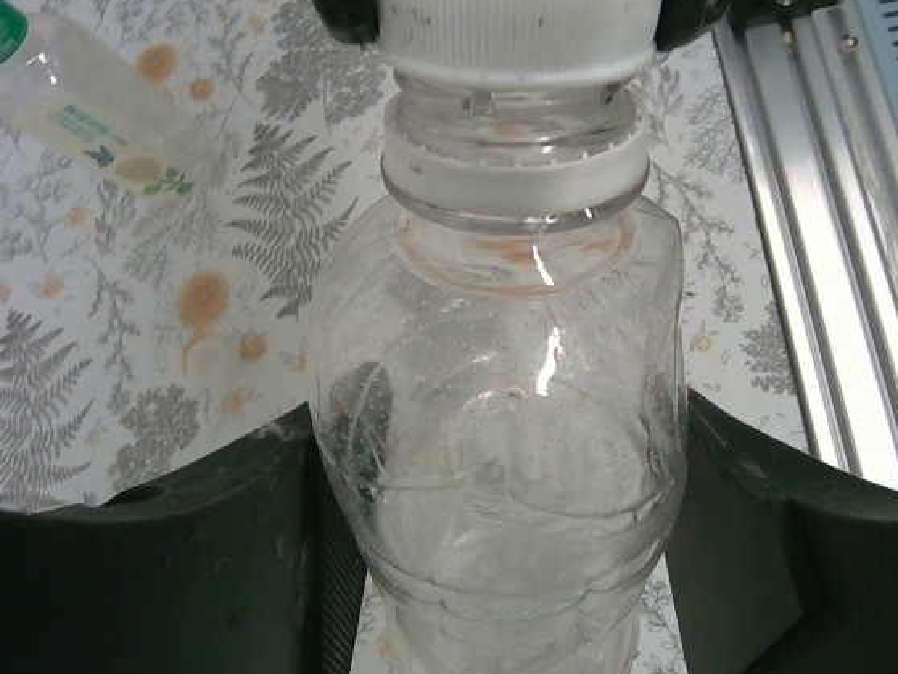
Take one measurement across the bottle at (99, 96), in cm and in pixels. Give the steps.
Physical span ≈ 7.0 cm
Opposite edges: (67, 156), (120, 57)
Apparent span = √((120 − 67)² + (156 − 57)²) = 112 px
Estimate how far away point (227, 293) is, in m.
0.435
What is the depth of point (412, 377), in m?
0.081
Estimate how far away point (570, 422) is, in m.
0.078
